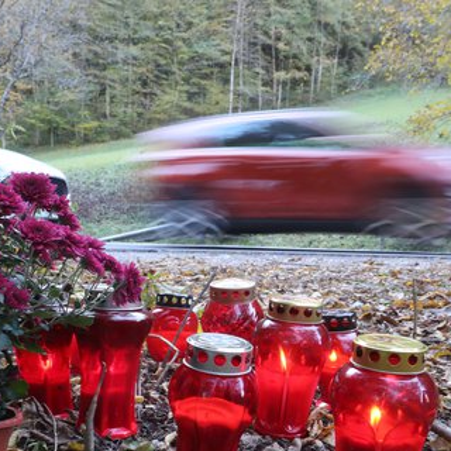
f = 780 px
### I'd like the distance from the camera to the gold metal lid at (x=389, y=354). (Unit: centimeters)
80.0 centimeters.

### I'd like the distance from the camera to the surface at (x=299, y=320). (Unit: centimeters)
101.4 centimeters.

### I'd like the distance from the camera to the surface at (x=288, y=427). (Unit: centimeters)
105.1 centimeters.

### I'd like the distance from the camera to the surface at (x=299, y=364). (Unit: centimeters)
102.1 centimeters.

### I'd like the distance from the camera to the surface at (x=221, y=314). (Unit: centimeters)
118.9 centimeters.

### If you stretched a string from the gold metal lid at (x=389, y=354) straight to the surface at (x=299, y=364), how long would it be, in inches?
9.1 inches.

